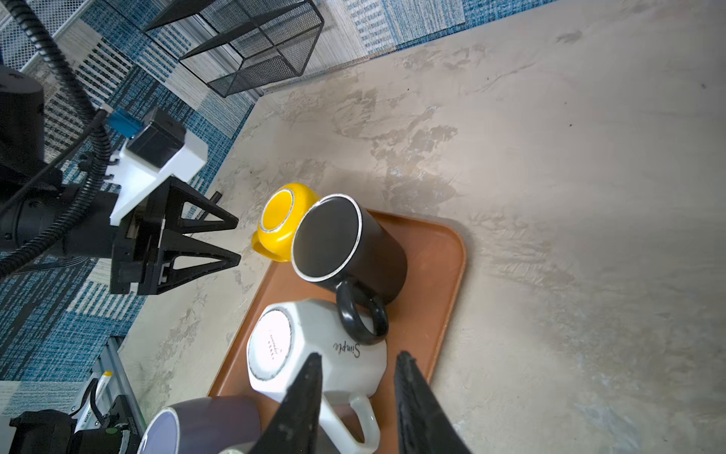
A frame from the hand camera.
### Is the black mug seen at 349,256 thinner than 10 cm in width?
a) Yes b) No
a

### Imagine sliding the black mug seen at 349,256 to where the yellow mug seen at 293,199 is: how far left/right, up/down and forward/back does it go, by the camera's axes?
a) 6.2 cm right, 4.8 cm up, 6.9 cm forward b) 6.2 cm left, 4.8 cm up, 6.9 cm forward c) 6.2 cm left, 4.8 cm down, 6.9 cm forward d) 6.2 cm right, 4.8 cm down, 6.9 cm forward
b

